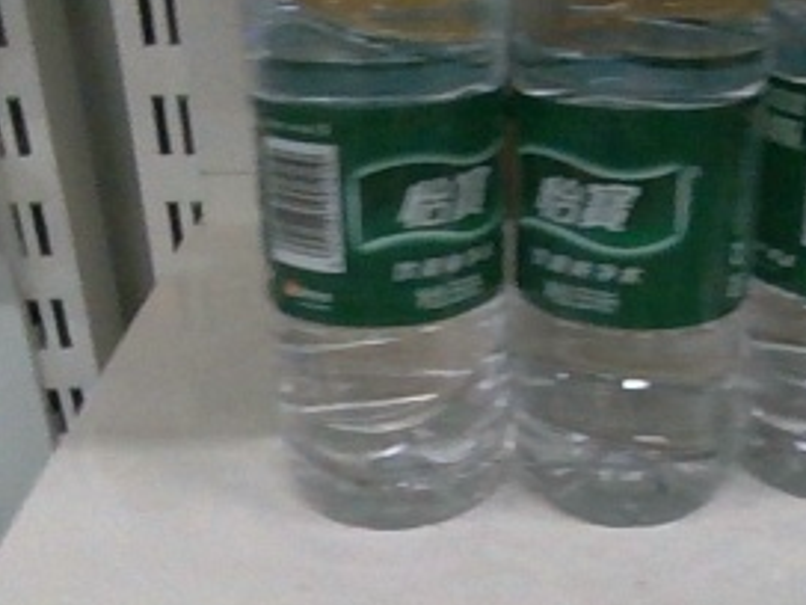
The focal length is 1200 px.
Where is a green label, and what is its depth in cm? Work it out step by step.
Pixel: (380, 194)
Edges: (266, 216), (500, 206)
Size in pixels = √((500 − 266)² + (216 − 206)²) = 234 px
Real size ≈ 5.7 cm
Depth = focal length × real size / size in pixels = 1200 × 5.7 / 234 = 29.2 cm
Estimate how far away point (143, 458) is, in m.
0.362
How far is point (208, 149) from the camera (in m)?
0.537
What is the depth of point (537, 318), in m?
0.304
